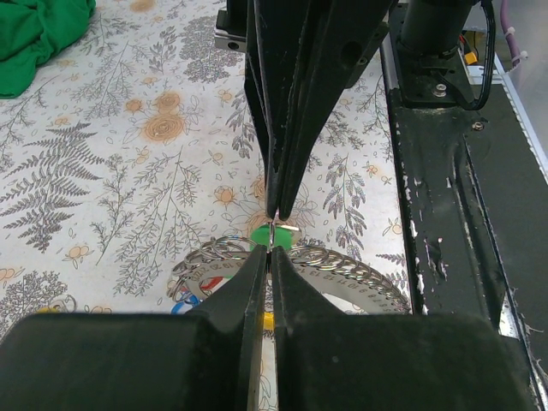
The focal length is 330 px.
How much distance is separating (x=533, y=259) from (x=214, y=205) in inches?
9.98

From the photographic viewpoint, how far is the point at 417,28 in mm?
354

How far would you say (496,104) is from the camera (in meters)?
0.332

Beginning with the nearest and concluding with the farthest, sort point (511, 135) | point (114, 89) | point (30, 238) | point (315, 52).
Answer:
point (315, 52) → point (30, 238) → point (511, 135) → point (114, 89)

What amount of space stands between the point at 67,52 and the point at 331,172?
1.304ft

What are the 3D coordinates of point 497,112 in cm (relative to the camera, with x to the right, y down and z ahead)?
(22.0, -9.6, 32.7)

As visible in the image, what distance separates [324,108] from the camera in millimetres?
131

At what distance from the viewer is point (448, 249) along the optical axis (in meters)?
0.256

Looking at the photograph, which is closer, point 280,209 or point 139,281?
point 280,209

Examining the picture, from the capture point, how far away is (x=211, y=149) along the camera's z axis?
0.329 metres

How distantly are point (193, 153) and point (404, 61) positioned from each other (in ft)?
0.835

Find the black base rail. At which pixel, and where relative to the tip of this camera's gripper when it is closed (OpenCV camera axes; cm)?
(462, 171), offset (17.0, -5.3, 14.5)

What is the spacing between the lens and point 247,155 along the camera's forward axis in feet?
1.058

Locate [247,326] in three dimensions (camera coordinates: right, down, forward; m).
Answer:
(-0.005, 0.023, 0.065)

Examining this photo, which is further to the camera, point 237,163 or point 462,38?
point 462,38

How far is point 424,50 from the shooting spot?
0.365 metres

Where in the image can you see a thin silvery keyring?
(271,242)

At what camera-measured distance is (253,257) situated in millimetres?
127

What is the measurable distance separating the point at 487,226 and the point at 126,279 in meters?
0.289
